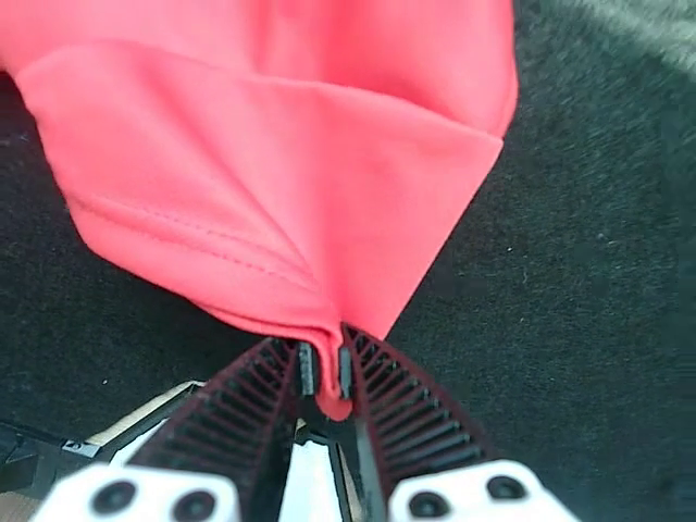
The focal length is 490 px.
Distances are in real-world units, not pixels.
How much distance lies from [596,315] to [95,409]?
0.742 ft

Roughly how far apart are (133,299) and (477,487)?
0.173 meters

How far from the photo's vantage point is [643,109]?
0.592 ft

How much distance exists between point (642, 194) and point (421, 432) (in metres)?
0.152

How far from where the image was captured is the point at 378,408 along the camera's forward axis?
3.91 inches

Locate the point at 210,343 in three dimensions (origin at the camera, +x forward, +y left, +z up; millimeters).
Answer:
(213, 65, -35)

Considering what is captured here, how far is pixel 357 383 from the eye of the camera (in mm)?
109

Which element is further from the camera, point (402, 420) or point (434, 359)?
point (434, 359)

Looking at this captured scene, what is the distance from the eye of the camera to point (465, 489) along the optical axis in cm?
7.5

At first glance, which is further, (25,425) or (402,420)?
(25,425)

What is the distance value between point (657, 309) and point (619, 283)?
0.076ft

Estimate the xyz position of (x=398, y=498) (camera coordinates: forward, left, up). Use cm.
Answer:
(7.4, -0.6, -3.5)

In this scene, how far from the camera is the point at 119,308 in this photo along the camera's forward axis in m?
0.206

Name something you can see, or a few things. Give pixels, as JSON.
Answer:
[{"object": "red shirt", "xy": [283, 185]}]

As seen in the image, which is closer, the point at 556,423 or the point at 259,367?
the point at 259,367

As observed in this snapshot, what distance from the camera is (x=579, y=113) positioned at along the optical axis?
18.0 cm

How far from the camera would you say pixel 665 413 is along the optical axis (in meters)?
0.233

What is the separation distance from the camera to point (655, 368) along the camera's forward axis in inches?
8.78
